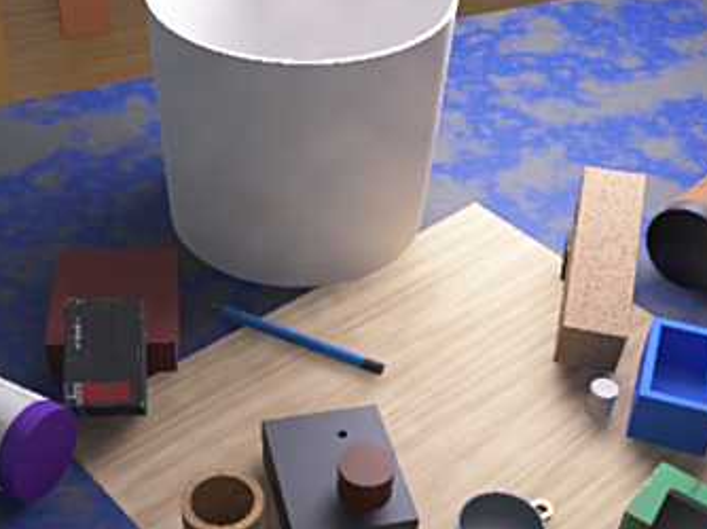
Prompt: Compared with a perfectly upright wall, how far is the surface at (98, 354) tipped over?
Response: 56 deg

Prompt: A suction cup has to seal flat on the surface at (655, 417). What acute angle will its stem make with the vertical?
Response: 90 deg

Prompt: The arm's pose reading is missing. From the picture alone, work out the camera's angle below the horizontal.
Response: 39 deg

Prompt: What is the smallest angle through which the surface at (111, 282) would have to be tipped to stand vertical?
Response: 90 deg

